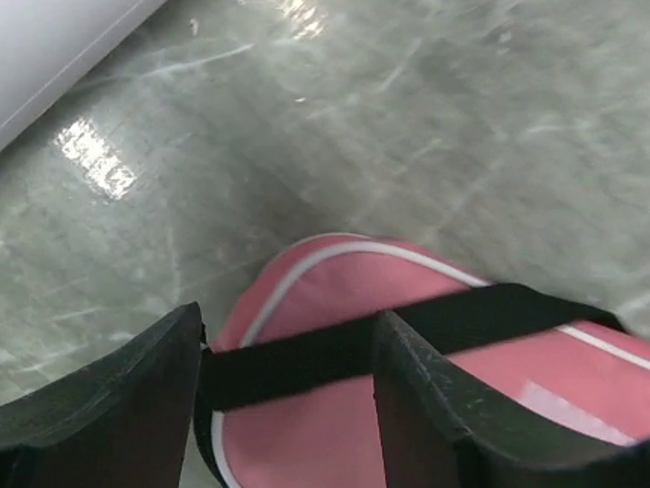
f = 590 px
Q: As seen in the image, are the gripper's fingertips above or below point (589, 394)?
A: Above.
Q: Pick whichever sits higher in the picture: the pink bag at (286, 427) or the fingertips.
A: The fingertips.
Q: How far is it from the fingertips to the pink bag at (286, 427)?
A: 47 mm.
